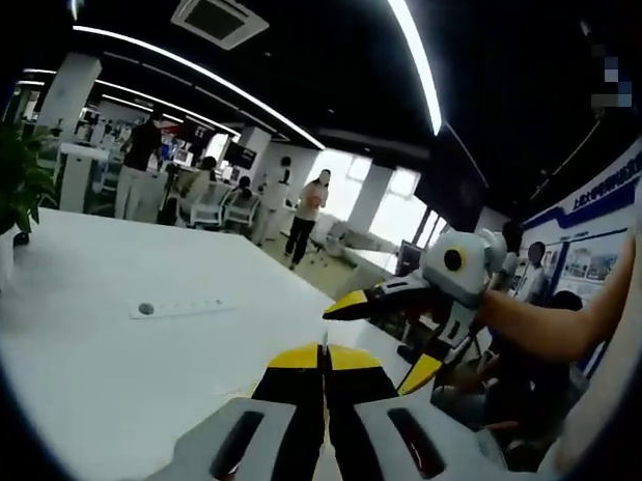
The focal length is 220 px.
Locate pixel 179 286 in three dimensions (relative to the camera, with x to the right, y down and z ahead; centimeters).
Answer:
(-39.4, 12.8, 51.3)

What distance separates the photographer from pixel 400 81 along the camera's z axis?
2.112 metres

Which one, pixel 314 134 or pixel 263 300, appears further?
pixel 314 134

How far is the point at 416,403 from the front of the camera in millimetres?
48

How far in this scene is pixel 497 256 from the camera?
16.9cm

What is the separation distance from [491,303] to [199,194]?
104.49 inches

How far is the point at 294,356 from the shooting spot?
91mm

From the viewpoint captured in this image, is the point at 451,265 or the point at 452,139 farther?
the point at 452,139

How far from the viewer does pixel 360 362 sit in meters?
0.080

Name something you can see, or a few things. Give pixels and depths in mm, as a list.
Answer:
- round dark button [146, 308]: 365 mm

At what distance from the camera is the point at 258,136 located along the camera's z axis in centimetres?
593.6

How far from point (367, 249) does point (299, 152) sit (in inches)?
135.18

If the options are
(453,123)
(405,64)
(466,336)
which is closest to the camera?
(466,336)

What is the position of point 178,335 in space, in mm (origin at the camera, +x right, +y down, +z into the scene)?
(-297, 197, 356)

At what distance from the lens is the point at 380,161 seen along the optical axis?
5.100 meters

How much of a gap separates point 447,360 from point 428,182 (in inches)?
29.49

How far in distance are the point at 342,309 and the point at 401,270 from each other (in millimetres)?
774

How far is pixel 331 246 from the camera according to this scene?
4.852m
